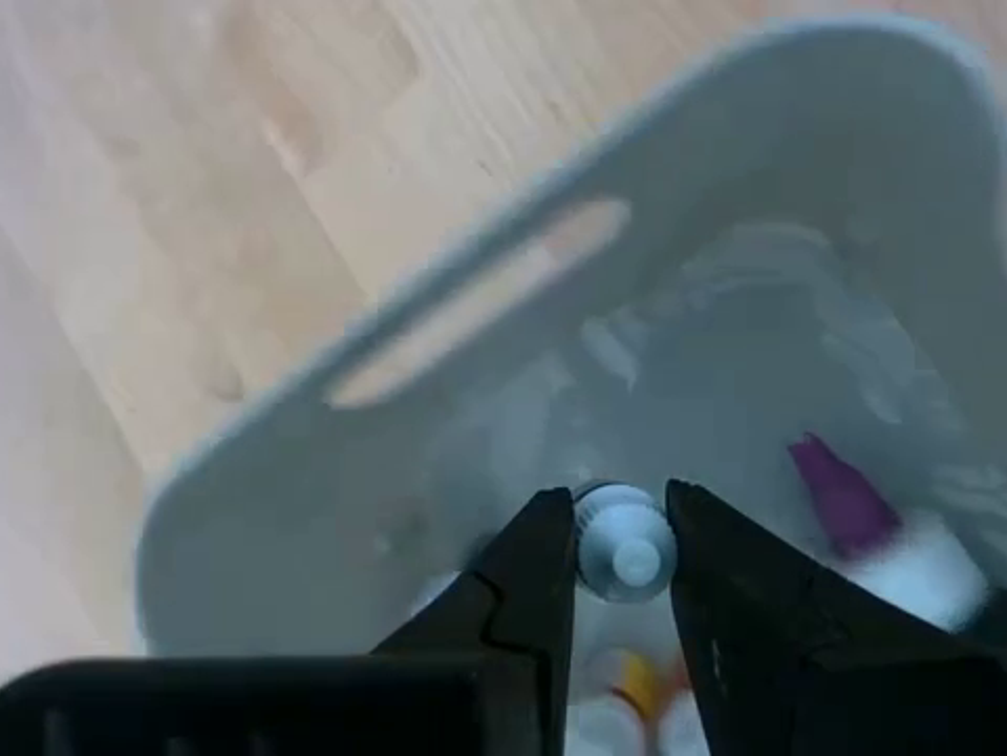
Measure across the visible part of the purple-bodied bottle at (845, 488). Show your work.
Physical size ~ 1.2 cm
Edge pixels: (815, 510), (863, 476)
Apparent size = sqrt((863 - 815)**2 + (510 - 476)**2) = 59 px
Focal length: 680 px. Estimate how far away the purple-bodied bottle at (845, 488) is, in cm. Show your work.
Distance = focal length * physical size / apparent size = 680 * 1.2 / 59 = 13.8 cm
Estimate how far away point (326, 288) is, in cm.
18.2
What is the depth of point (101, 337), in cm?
20.4
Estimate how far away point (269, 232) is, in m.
0.18
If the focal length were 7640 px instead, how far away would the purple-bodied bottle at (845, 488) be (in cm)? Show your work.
Distance = focal length * physical size / apparent size = 7640 * 1.2 / 59 = 155.4 cm
